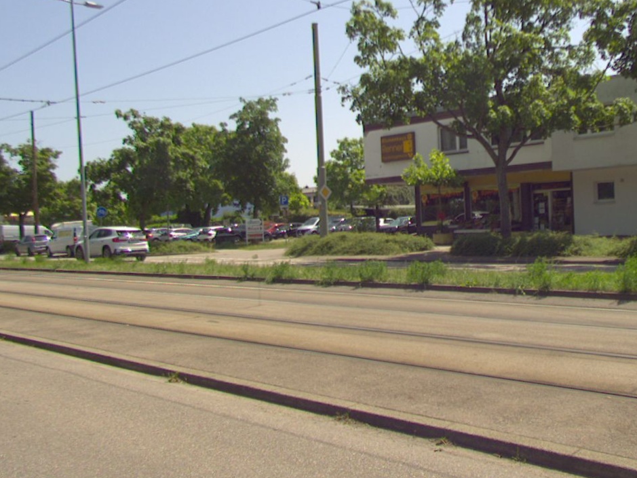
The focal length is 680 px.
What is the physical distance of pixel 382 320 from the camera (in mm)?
9910

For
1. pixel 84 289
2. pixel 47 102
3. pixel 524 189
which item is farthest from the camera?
pixel 524 189

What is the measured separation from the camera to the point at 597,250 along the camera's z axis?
21.3 meters

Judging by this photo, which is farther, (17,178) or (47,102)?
(17,178)

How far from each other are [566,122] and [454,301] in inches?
493

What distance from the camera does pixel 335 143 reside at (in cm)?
6544

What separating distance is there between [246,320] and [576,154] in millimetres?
22279

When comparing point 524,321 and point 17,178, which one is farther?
point 17,178

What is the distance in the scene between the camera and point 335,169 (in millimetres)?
66684

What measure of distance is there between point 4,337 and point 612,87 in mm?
25023

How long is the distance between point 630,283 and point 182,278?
1320cm

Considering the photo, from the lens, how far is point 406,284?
1376 cm

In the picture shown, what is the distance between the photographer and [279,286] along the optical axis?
54.6ft

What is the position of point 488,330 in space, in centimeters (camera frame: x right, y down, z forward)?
(221, 115, 858)

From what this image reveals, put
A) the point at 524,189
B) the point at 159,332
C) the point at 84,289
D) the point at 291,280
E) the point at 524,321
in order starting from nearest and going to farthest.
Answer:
1. the point at 524,321
2. the point at 159,332
3. the point at 291,280
4. the point at 84,289
5. the point at 524,189

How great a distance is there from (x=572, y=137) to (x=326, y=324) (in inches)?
894

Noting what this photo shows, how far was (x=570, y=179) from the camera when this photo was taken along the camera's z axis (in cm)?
3132

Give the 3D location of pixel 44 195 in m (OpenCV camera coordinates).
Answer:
(-21.96, -3.43, 58.11)

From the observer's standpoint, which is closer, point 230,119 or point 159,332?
point 159,332

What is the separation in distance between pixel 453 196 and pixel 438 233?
17.0ft

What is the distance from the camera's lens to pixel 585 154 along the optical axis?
93.5 feet

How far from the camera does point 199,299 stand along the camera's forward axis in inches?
584

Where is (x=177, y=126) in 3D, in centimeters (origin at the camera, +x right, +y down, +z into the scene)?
(-909, -720, 4588)
